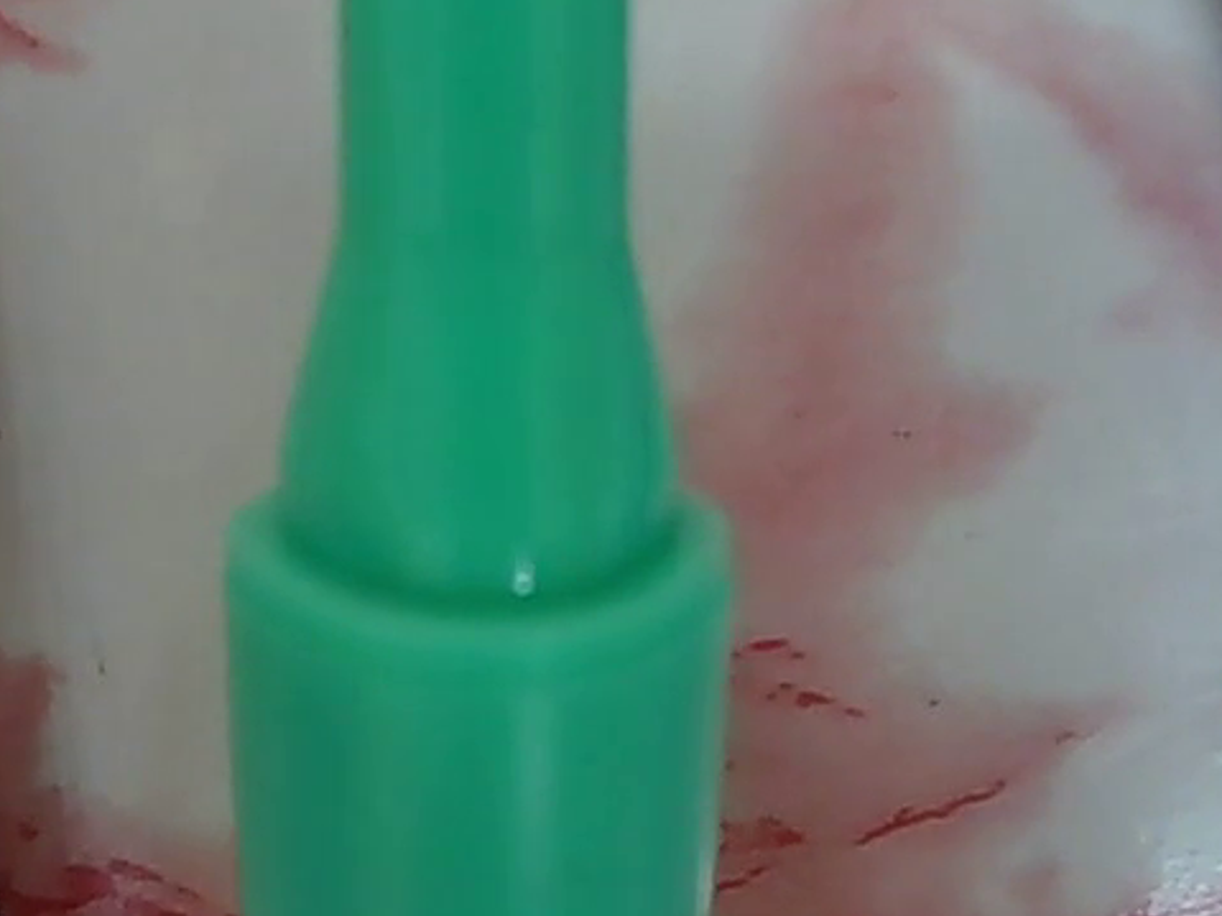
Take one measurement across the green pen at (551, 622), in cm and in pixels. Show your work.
True size: about 1.3 cm
Opposite edges: (228, 622), (728, 622)
Size in the image = 728 - 228 = 500 px
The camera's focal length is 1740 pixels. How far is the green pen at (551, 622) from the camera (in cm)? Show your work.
Distance = focal length * true size / size in the image = 1740 * 1.3 / 500 = 4.5 cm
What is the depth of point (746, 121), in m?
0.085
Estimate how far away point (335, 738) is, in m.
0.044
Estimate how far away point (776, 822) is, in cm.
8.9
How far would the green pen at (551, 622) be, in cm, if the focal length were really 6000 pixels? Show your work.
Distance = focal length * true size / size in the image = 6000 * 1.3 / 500 = 15.6 cm
